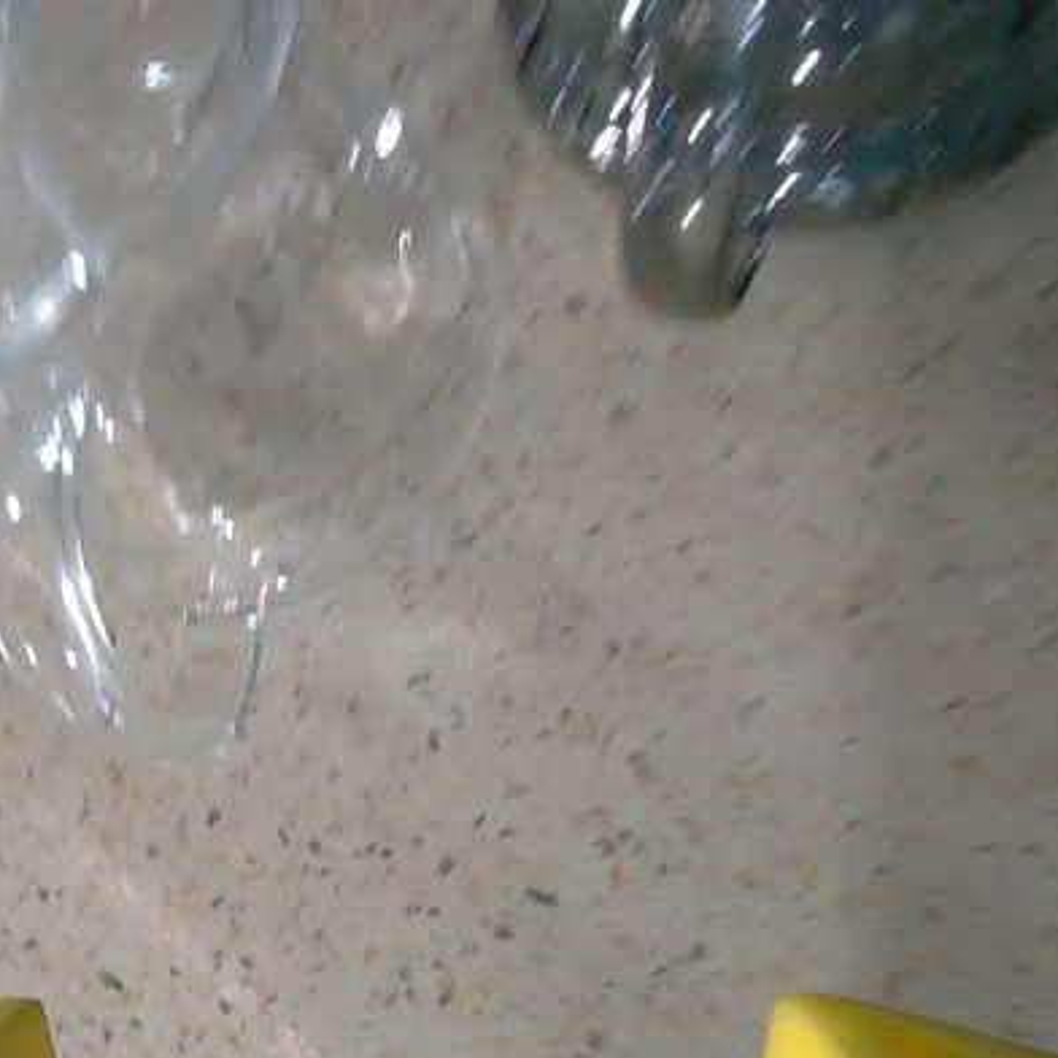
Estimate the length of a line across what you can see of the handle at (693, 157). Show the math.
Physical span ≈ 2.3 cm
Edge pixels: (626, 155), (772, 160)
Span in pixels = √((772 − 626)² + (160 − 155)²) = 146 px
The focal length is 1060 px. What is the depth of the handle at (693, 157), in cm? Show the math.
Distance = focal length × physical span / span in pixels = 1060 × 2.3 / 146 = 16.7 cm
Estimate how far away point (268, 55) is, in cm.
23.1
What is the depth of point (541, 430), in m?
0.199
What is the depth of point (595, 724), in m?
0.187
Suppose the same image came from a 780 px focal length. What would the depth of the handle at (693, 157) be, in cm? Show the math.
Distance = focal length × physical span / span in pixels = 780 × 2.3 / 146 = 12.3 cm
